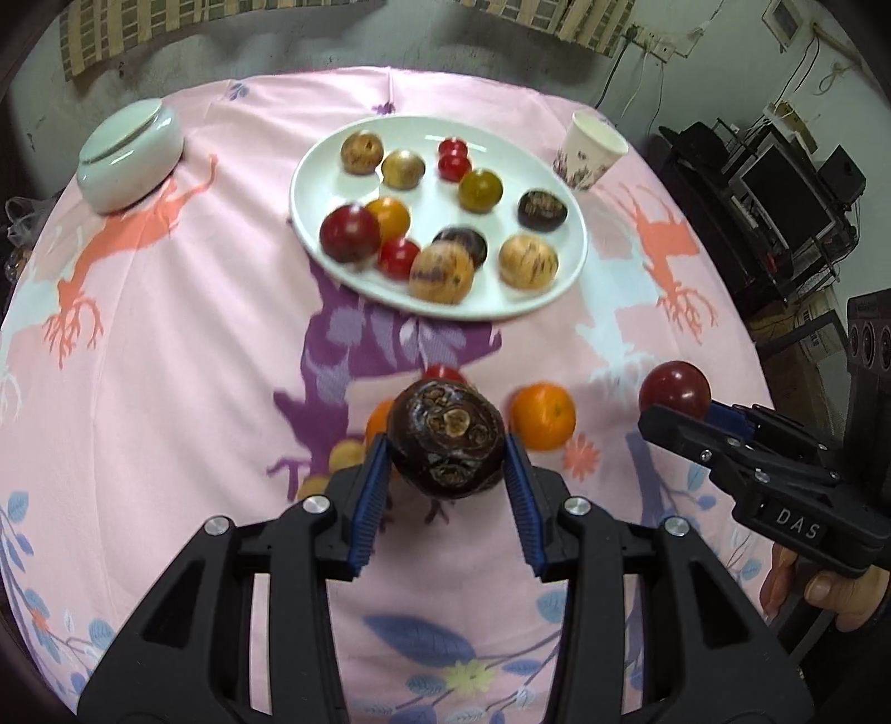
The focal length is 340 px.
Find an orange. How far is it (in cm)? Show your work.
Pixel: (543, 411)
Edge pixels: (542, 382), (542, 451)
Span in the image = 451 − 382 = 69 px
Actual span ≈ 4.3 cm
Depth = focal length × actual span / span in the image = 340 × 4.3 / 69 = 21.2 cm
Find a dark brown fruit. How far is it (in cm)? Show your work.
Pixel: (444, 431)
Edge pixels: (387, 433), (504, 445)
Span in the image = √((504 − 387)² + (445 − 433)²) = 118 px
Actual span ≈ 4.0 cm
Depth = focal length × actual span / span in the image = 340 × 4.0 / 118 = 11.5 cm
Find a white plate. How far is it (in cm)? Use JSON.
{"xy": [323, 187], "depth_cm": 25.8}
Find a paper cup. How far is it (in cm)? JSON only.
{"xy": [592, 147], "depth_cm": 28.2}
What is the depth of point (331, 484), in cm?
8.9
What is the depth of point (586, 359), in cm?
26.0
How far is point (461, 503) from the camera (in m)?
0.20
